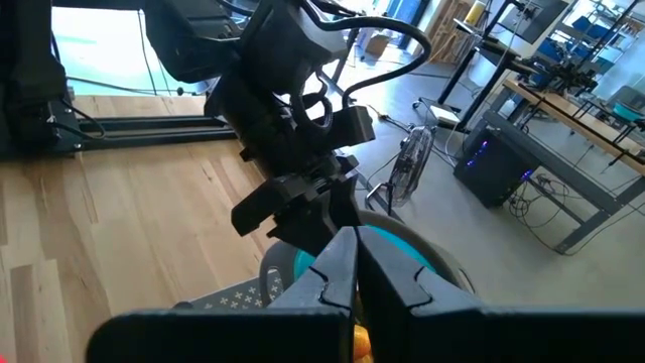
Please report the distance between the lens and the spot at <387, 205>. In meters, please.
Approximately 2.19 m.
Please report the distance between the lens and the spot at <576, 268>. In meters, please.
Approximately 2.56 m.
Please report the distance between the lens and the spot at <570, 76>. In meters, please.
Approximately 2.84 m.
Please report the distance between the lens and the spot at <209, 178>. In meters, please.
Approximately 0.64 m.
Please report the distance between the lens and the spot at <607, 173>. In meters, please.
Approximately 3.10 m.
